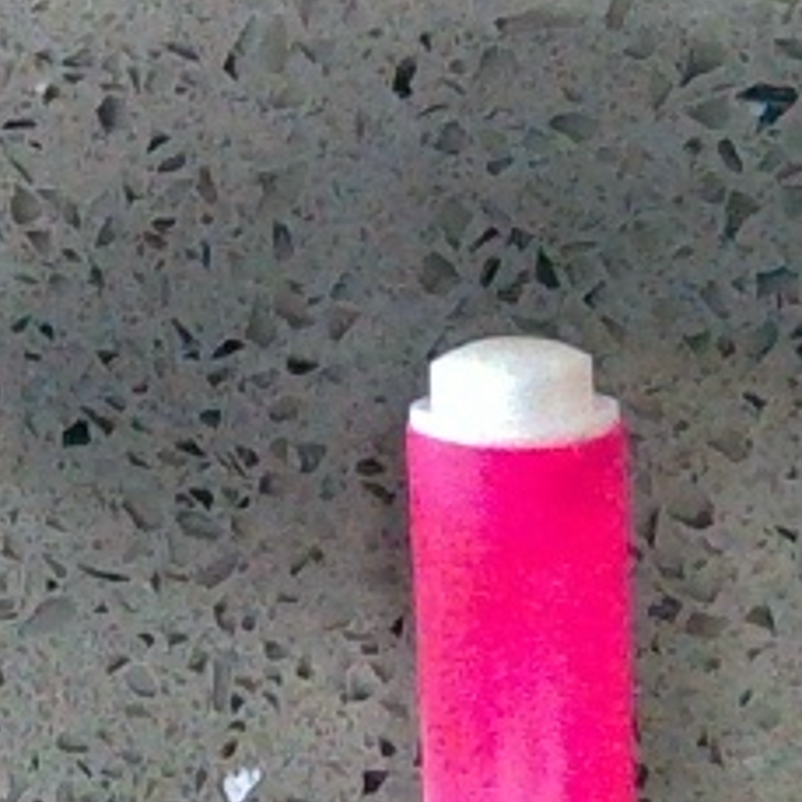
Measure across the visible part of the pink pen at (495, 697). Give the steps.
True size ~ 1.5 cm
Edges: (421, 701), (628, 692)
Apparent size = sqrt((628 - 421)**2 + (701 - 692)**2) = 207 px
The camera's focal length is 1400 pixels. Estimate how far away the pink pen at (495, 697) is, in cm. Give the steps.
Distance from the camera = focal length * true size / apparent size = 1400 * 1.5 / 207 = 10.1 cm
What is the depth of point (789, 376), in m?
0.104
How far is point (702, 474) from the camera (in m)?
0.105
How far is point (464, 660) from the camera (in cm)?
9.9
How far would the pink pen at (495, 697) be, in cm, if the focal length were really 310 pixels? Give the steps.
Distance from the camera = focal length * true size / apparent size = 310 * 1.5 / 207 = 2.2 cm
